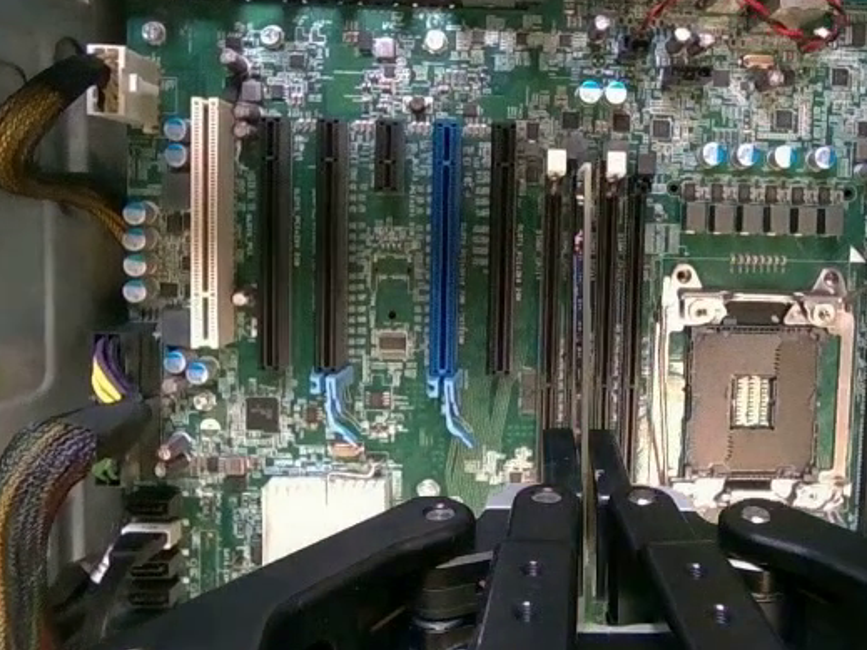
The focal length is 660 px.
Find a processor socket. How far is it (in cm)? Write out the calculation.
Position in the image: (750, 398)
Endpoints: (652, 389), (851, 394)
Size in pixels = sqrt((851 - 652)^2 + (394 - 389)^2) = 199 px
Real size: about 7.7 cm
Distance = focal length * real size / size in pixels = 660 * 7.7 / 199 = 25.5 cm
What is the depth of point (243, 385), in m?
0.241
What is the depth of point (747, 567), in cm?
10.1
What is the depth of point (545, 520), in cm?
10.3
